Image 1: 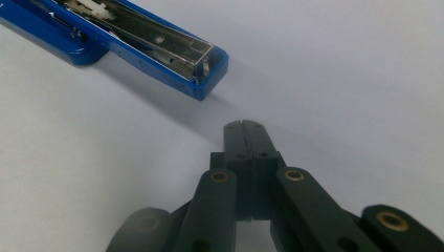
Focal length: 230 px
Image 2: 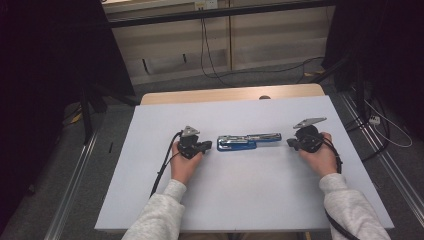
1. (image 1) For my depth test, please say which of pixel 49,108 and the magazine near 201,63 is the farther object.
pixel 49,108
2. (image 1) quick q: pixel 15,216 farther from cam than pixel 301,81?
no
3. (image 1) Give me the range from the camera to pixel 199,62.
95 mm
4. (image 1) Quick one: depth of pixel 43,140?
118 mm
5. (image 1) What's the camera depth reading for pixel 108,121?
123 mm
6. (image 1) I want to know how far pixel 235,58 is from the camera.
143 mm
